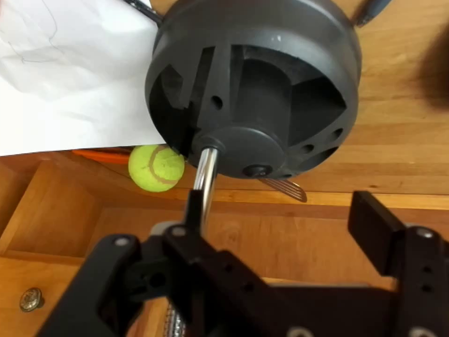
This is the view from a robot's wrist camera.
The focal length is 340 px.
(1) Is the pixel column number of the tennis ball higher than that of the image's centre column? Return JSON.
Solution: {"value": "no"}
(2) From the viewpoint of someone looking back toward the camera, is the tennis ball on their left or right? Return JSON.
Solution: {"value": "right"}
